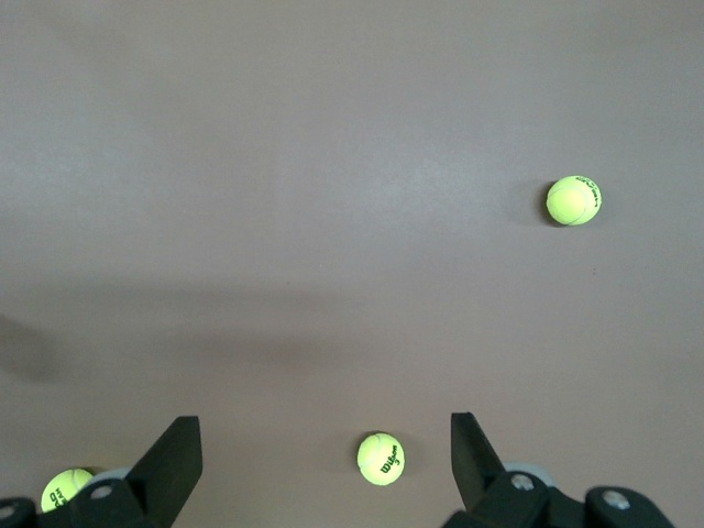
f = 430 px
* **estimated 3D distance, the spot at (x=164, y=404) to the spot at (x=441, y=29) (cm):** 68.6
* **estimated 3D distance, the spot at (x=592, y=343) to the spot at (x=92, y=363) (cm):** 75.6
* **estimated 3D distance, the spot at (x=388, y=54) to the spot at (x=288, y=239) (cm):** 29.8
